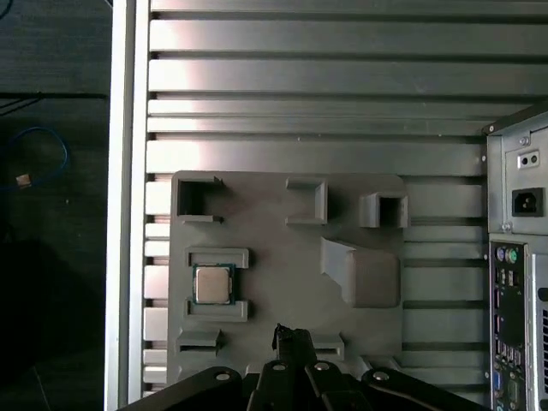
**Could you check which is nearer to the camera, point x=3, y=238 or the grey fixture plate at pixel x=282, y=258?**
The grey fixture plate at pixel x=282, y=258.

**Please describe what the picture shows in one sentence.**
The picture shows a black gripper over a grey fixture holding a square processor chip on a slotted metal surface, with the port side of a computer at the right.

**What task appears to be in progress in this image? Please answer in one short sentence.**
A robotic gripper appears to be handling computer parts, possibly for assembly.

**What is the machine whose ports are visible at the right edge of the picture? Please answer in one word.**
Computer

**How much distance separates the camera from point x=411, y=285?**
12.6 inches.

